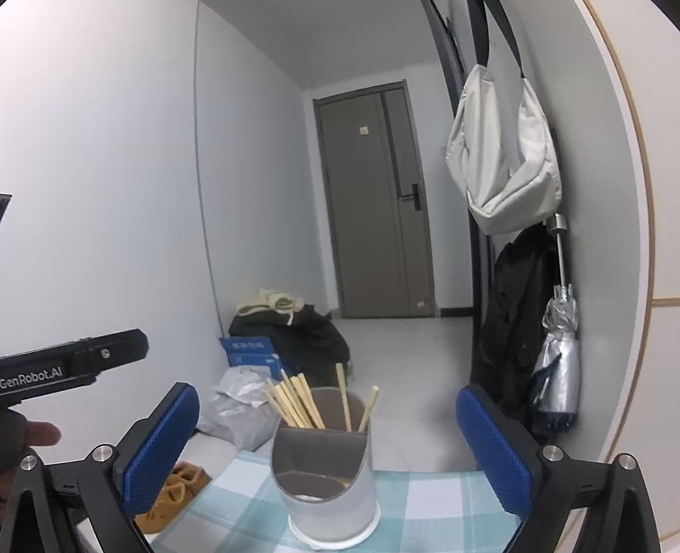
What is the depth value of point x=219, y=442? Report lengths in feet. A rough figure will do. Tell me briefly. Along the camera's viewing axis, point x=219, y=442 is 4ft out.
Looking at this photo, what's the depth of point x=463, y=315? Report lengths in feet. A rough figure will do. Tell me briefly. Point x=463, y=315 lies at roughly 8ft from the camera.
How far is point x=191, y=55 from me, looking through this camera? Report lengths in feet. A rough figure will do. Tell me briefly. From the viewpoint of this photo, point x=191, y=55 is 4ft away.
Based on this photo, what's the distance between point x=301, y=485 and point x=297, y=49? Report lengths in feet. A rough figure will do. Answer in a sentence. A straight line from point x=301, y=485 to point x=297, y=49 would be 11ft long.
What's the depth to point x=223, y=124? Report lengths in feet. A rough figure will do. Tell me briefly. By my estimate, point x=223, y=124 is 5ft from the camera.
How far does point x=297, y=49 lie from the point of view of this shot? Report lengths in feet. A rough figure will do. Tell me briefly. Measured from the camera, point x=297, y=49 is 8ft away.
distance from point x=463, y=315 to point x=525, y=267? Report lengths in feet. A rough figure will do. Tell me briefly. The distance from point x=463, y=315 to point x=525, y=267 is 7ft.
Is the distance from the camera to point x=301, y=485 smaller than the distance from the camera to point x=525, y=267? Write 1 for yes and 0 for no. 1
